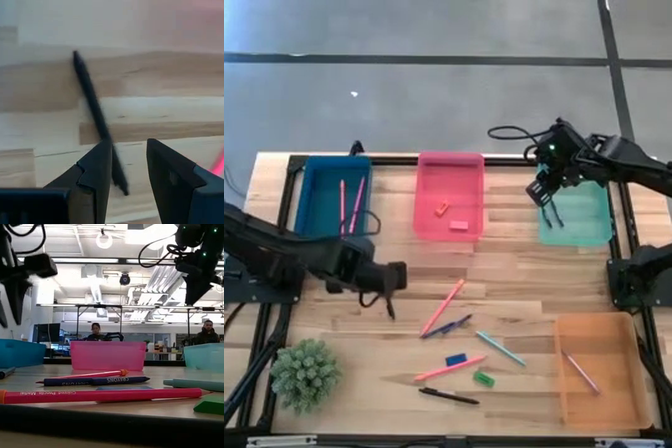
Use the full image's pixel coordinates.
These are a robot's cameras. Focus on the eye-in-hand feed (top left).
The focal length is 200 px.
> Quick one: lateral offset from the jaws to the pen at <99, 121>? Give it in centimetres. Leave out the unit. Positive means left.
2.4
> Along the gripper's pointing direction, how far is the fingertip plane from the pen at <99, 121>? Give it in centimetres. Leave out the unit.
7.5
